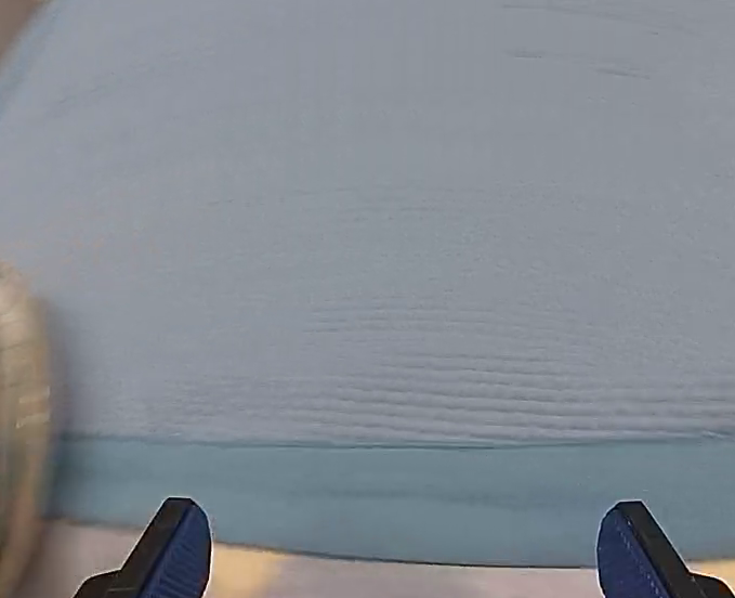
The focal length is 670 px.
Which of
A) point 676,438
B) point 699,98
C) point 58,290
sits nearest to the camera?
point 676,438

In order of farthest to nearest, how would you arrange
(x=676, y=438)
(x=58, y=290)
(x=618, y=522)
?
(x=58, y=290) > (x=676, y=438) > (x=618, y=522)

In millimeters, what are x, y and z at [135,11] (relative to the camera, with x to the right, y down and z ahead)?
(-161, -200, 412)

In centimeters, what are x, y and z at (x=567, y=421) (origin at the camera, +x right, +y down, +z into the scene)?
(5.7, 3.5, 18.2)

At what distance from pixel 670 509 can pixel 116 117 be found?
339 millimetres

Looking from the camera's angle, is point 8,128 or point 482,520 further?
point 8,128

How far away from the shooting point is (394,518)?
0.191 metres

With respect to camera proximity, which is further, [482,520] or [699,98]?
[699,98]

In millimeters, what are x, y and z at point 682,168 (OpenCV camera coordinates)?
(105, -45, 202)

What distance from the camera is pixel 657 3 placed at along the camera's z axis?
237 mm

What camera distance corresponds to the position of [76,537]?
0.774 ft

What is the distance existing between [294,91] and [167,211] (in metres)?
0.080

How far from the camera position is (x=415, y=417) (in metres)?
0.202

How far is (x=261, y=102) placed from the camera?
0.994 ft

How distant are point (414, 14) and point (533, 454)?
0.208m

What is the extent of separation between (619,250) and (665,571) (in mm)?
133

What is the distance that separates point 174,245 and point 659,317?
19.9cm

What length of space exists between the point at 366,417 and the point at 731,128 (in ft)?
0.523

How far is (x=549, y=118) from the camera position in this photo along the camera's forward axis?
0.766ft

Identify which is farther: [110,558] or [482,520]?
[110,558]

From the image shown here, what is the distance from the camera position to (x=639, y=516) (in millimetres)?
97

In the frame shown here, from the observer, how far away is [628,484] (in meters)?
0.167

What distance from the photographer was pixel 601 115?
0.224m
